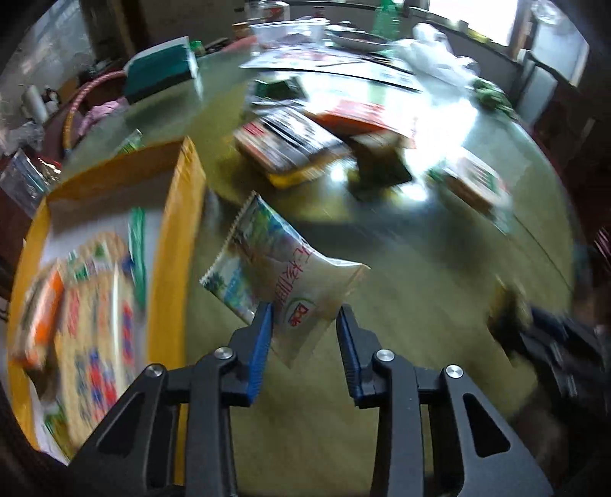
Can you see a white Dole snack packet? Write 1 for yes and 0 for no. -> 1
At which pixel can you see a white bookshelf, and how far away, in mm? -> I don't see the white bookshelf anywhere in the frame.
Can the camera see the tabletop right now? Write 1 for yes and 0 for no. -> 1
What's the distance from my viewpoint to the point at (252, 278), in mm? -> 126 millimeters
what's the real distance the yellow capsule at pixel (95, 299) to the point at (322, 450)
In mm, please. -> I can't spot any yellow capsule.
